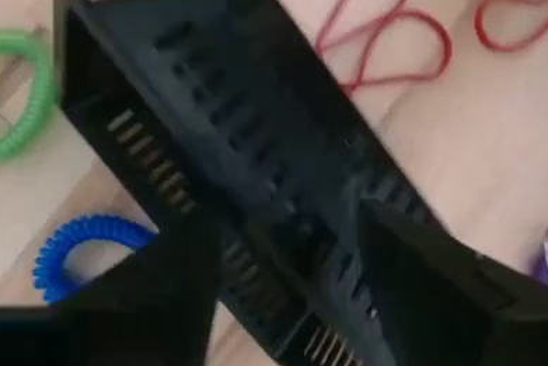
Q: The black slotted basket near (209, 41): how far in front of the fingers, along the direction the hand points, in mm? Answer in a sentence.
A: For the fingertips to be even with the black slotted basket near (209, 41), the arm must advance 15 mm.
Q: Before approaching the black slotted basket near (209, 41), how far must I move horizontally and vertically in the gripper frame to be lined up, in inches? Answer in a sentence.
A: To line the gripper up with the black slotted basket near (209, 41) in its own frame, it should move 0.8 in to the left and 1.6 in up.
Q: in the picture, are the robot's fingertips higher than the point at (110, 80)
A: No.
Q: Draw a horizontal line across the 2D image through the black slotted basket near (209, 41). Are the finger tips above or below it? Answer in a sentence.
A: In the 2D image, the finger tips are below the black slotted basket near (209, 41).
